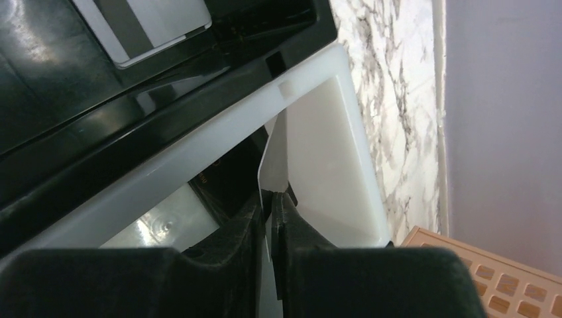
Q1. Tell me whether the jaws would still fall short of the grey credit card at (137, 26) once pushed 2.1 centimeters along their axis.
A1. Yes

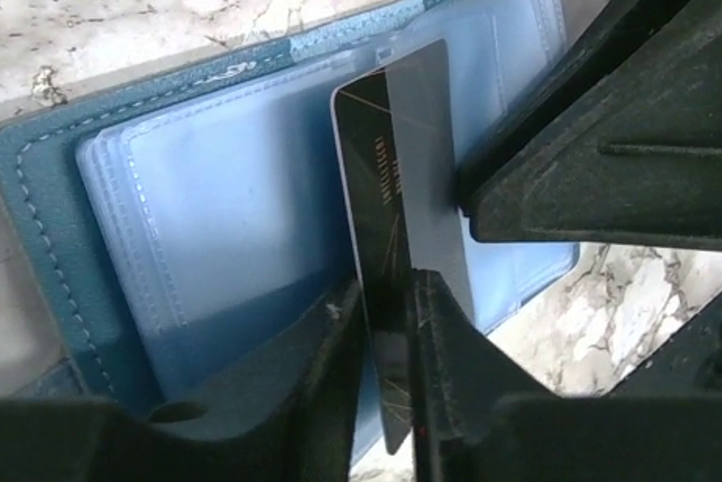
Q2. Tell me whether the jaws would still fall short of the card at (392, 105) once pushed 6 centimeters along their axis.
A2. No

